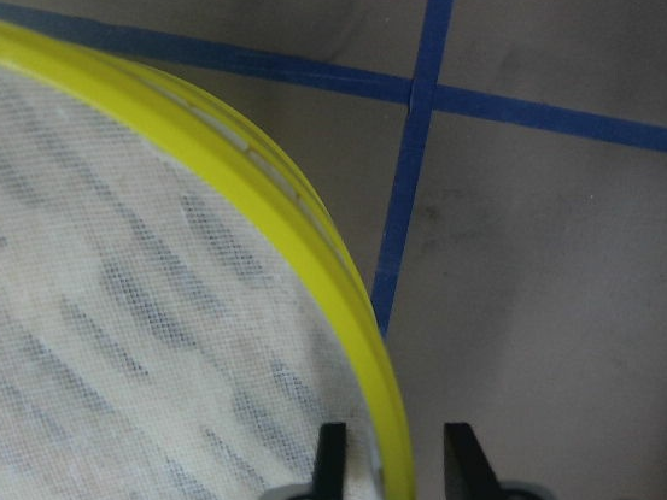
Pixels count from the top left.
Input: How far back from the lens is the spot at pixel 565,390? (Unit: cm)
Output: Roughly 25.7 cm.
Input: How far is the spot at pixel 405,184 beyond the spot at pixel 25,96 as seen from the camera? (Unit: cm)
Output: Roughly 10.2 cm.
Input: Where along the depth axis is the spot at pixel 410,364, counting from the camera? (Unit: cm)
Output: Roughly 24.9 cm.
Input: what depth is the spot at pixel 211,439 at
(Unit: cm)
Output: Roughly 15.6 cm.
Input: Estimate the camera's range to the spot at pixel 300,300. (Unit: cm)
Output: Roughly 14.2 cm.
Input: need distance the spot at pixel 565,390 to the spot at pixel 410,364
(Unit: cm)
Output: Roughly 7.6 cm.
